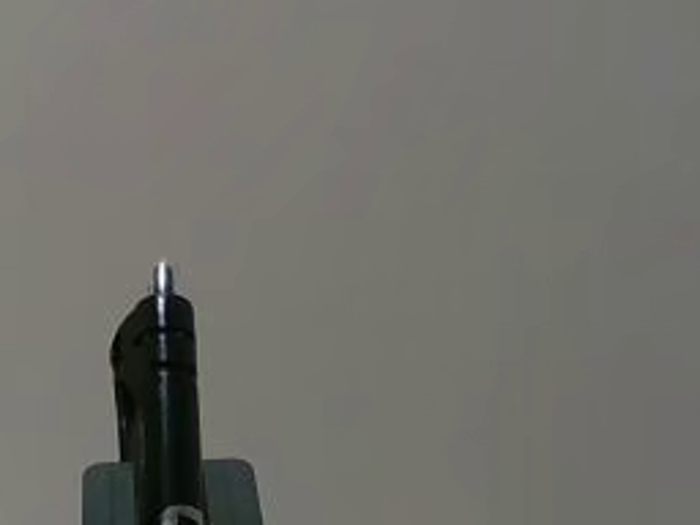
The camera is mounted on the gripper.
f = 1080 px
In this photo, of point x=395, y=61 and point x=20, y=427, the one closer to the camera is point x=395, y=61.
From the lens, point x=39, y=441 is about 38.7 centimetres away.
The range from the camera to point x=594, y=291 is 30.5 centimetres.
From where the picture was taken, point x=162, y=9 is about 33.7 centimetres away.
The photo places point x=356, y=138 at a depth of 32.1 centimetres.
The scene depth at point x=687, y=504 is 30.7 centimetres.
